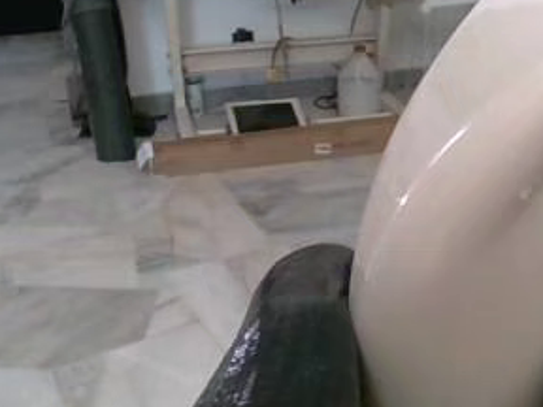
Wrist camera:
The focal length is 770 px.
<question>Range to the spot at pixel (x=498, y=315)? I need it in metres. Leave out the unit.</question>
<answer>0.064</answer>
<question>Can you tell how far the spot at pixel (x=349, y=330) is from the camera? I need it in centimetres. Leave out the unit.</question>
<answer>7.6</answer>
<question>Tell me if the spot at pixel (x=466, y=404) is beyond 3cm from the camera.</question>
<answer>Yes</answer>
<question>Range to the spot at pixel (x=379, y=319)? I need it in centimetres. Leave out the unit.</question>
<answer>7.2</answer>
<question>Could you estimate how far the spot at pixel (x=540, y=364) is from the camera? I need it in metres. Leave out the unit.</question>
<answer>0.065</answer>
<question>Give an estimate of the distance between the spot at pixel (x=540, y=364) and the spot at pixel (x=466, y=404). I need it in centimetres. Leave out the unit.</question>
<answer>0.8</answer>
